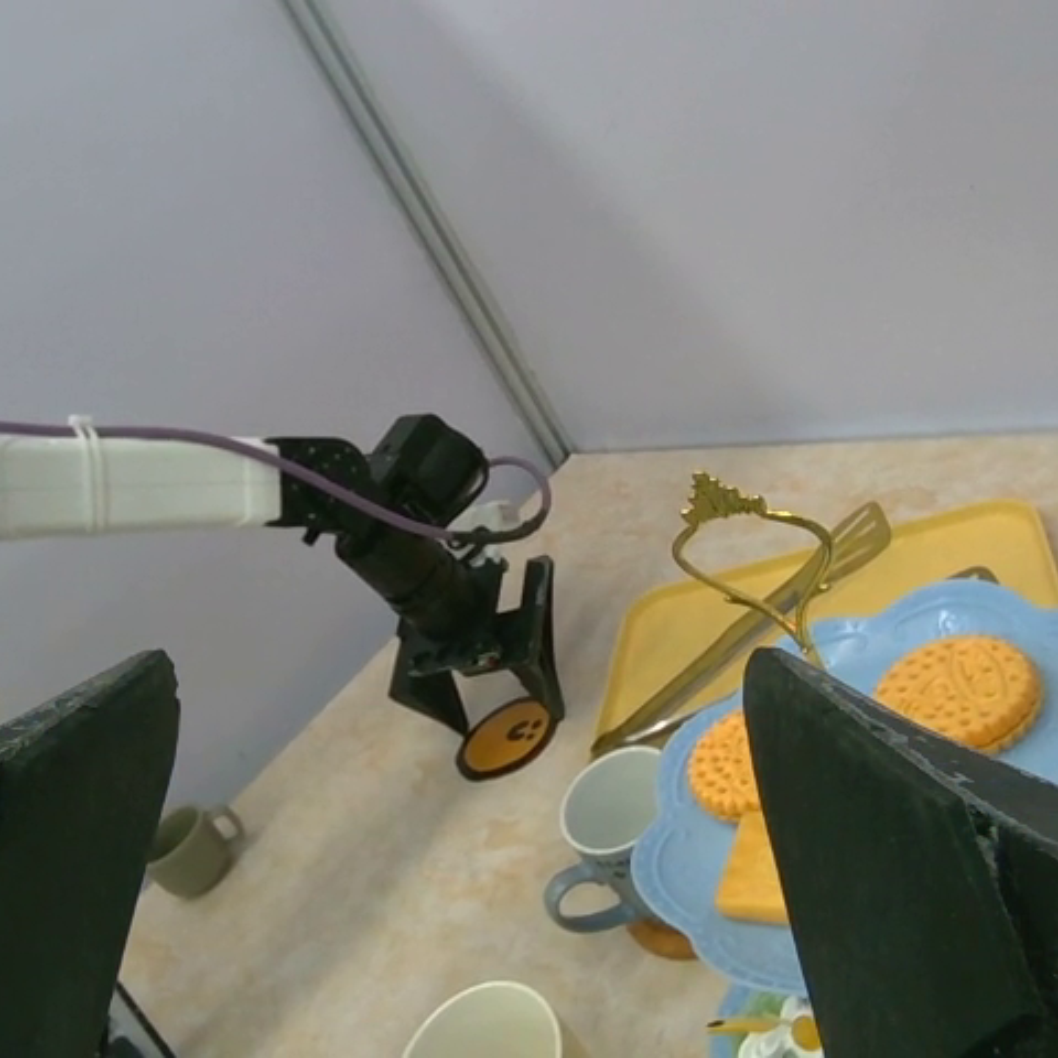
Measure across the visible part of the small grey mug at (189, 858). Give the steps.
True size ≈ 7.2 cm
Edges: (176, 893), (209, 808)
Size in the image = sqrt((209 - 176)^2 + (893 - 808)^2) = 91 px
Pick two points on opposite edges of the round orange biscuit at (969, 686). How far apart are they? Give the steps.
True size ≈ 4.4 cm
Edges: (905, 654), (1035, 719)
Size in the image = sqrt((1035 - 905)^2 + (719 - 654)^2) = 145 px
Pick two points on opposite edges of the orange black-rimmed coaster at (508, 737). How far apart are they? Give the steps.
True size ≈ 8.0 cm
Edges: (461, 770), (547, 712)
Size in the image = sqrt((547 - 461)^2 + (770 - 712)^2) = 104 px
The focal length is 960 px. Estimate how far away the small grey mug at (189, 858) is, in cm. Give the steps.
Distance = focal length * true size / size in the image = 960 * 7.2 / 91 = 76.0 cm
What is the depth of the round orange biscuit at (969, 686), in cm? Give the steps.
Distance = focal length * true size / size in the image = 960 * 4.4 / 145 = 29.1 cm
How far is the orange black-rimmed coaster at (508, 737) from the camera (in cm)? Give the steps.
Distance = focal length * true size / size in the image = 960 * 8.0 / 104 = 73.8 cm
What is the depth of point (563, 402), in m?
1.114
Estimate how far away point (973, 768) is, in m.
0.098
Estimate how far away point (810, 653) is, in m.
0.322
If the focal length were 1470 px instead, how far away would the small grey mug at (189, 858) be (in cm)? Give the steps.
Distance = focal length * true size / size in the image = 1470 * 7.2 / 91 = 116.3 cm
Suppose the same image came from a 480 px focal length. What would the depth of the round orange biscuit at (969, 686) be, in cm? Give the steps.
Distance = focal length * true size / size in the image = 480 * 4.4 / 145 = 14.6 cm
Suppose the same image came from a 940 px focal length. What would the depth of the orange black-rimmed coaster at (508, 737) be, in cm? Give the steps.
Distance = focal length * true size / size in the image = 940 * 8.0 / 104 = 72.3 cm
